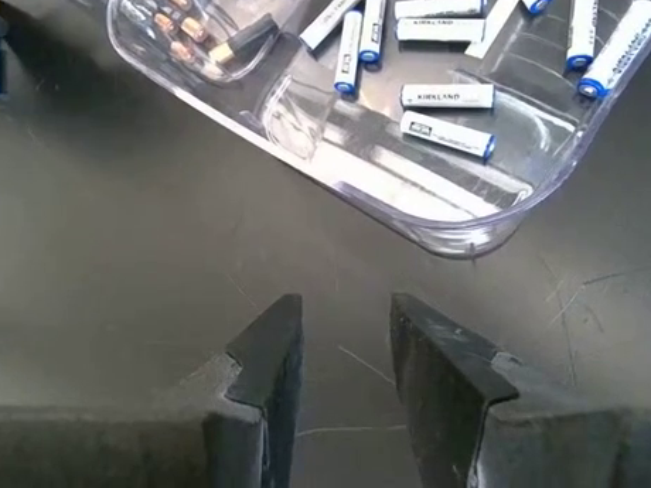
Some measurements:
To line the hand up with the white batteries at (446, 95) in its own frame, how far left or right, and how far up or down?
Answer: right: 5.8 cm / up: 4.2 cm
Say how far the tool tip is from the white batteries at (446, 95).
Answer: 15.0 cm
